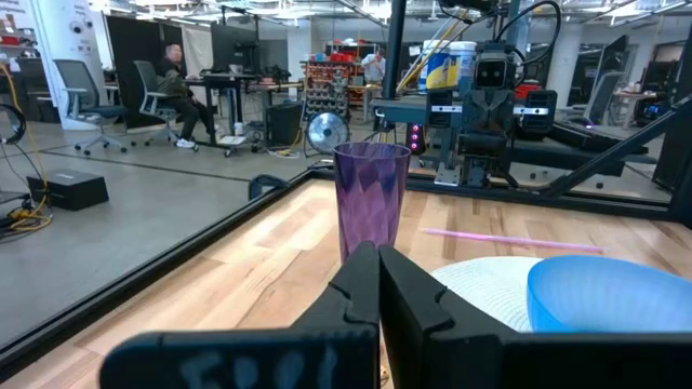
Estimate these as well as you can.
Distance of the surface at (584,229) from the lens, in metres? 0.420 metres
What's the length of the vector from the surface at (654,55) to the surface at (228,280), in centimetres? 437.7 centimetres
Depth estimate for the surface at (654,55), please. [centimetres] 323.4 centimetres
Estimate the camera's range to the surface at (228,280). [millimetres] 343 millimetres
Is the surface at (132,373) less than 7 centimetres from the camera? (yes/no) yes
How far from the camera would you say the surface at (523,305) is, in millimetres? 308 millimetres
